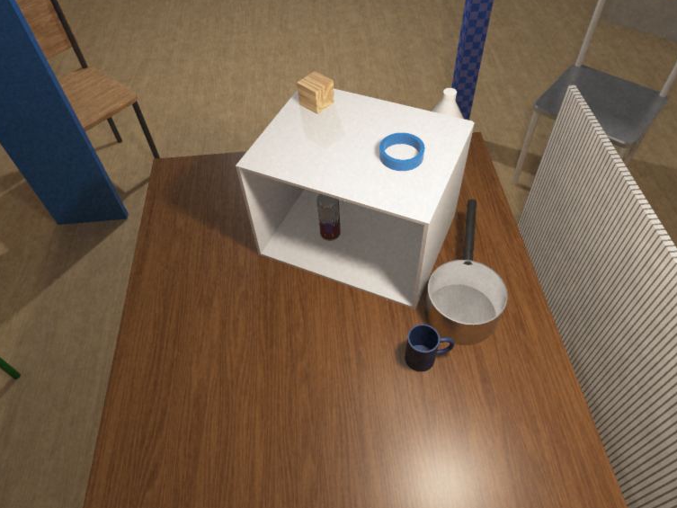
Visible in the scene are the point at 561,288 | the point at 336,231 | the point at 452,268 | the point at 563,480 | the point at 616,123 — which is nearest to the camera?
the point at 563,480

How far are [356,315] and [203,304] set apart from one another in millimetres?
368

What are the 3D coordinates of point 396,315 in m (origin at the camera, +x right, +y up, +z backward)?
(0.134, -0.142, -1.197)

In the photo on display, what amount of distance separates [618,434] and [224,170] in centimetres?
132.0

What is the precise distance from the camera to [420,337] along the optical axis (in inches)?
43.94

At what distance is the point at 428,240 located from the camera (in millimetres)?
1034

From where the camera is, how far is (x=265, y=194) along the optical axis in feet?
4.053

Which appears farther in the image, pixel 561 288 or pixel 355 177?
pixel 561 288

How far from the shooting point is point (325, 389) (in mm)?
1091

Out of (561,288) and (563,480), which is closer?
(563,480)

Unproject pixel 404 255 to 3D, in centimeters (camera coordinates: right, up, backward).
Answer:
(16.5, -0.4, -129.3)

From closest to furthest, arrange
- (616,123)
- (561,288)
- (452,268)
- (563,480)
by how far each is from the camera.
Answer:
(563,480) < (452,268) < (561,288) < (616,123)

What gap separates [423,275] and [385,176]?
250mm

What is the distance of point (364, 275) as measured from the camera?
1.260 m

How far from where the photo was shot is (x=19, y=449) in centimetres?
184.0

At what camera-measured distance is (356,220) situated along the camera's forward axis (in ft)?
4.498

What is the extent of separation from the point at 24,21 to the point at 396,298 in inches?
62.89

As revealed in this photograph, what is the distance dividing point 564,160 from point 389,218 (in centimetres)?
60.4

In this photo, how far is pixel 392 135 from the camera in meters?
1.088

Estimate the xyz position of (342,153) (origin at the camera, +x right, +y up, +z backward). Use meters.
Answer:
(0.009, 0.214, -1.094)

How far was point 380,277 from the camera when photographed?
4.118 ft

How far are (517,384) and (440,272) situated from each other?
288 millimetres

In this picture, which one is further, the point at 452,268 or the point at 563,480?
the point at 452,268
